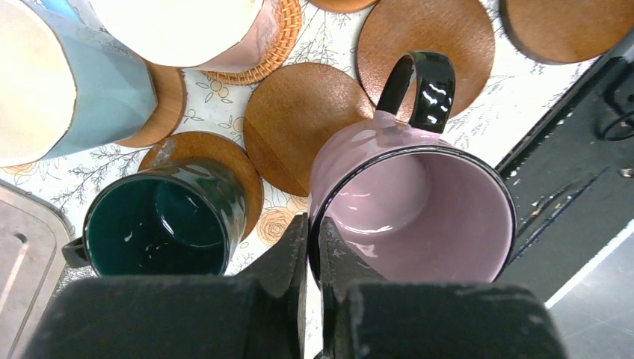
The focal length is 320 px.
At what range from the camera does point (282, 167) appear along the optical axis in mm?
270

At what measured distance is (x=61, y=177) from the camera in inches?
11.10

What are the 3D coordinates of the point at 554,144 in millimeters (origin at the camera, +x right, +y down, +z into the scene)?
(206, -33, 278)

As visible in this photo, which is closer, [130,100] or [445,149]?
[445,149]

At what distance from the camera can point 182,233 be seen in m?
0.276

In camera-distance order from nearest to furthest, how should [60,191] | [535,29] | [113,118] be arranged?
[113,118] < [535,29] < [60,191]

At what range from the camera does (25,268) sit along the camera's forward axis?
299 mm

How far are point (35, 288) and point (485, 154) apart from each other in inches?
17.17

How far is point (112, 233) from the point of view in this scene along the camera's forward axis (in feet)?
0.669

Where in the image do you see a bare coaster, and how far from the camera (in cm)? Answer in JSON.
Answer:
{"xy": [448, 37], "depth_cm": 24.8}

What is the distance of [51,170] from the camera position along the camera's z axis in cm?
28.0

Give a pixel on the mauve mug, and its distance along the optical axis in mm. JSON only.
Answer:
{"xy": [419, 209], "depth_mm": 186}

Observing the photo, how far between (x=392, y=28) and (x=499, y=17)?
89mm

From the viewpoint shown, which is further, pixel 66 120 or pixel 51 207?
pixel 51 207

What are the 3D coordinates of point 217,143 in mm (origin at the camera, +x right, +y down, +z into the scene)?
(-83, -32, 265)

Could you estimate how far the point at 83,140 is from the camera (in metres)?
0.174

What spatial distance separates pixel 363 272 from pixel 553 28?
0.278m

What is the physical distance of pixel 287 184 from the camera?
0.273 meters

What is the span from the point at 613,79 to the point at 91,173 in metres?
0.453
